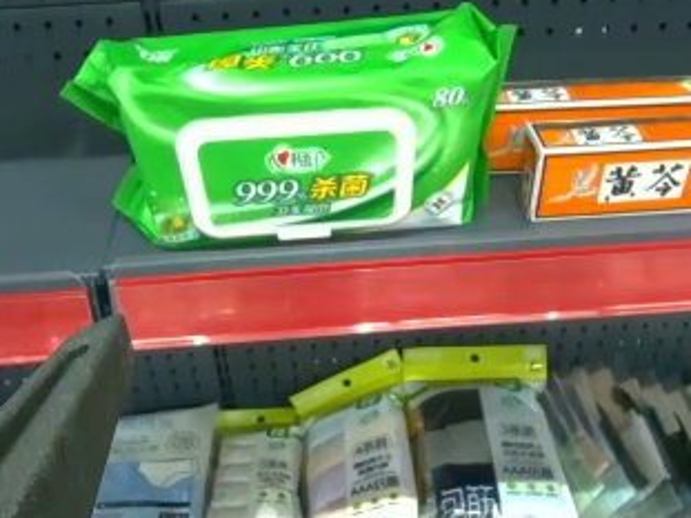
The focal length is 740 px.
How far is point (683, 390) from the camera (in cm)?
83.6
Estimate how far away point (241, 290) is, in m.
0.397
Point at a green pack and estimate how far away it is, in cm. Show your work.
Pixel: (289, 138)
Edges: (286, 27), (307, 237)
Size in the image = sqrt((307 - 286)**2 + (237 - 27)**2) = 211 px
Real size ~ 10.5 cm
Distance from the camera = focal length * real size / size in the image = 740 * 10.5 / 211 = 36.8 cm
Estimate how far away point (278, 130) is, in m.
0.344
